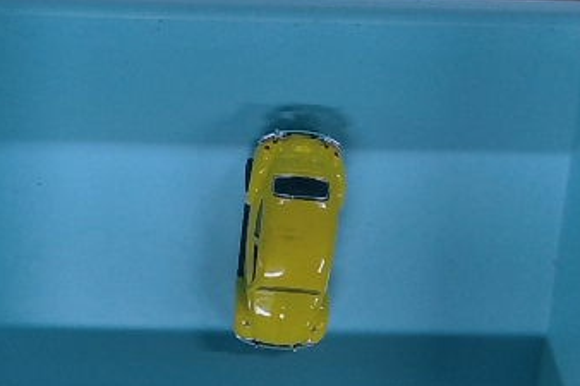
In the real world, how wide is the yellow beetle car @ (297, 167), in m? 0.045 meters
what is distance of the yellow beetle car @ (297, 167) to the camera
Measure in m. 0.369 meters
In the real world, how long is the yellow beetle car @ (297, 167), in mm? 108 millimeters
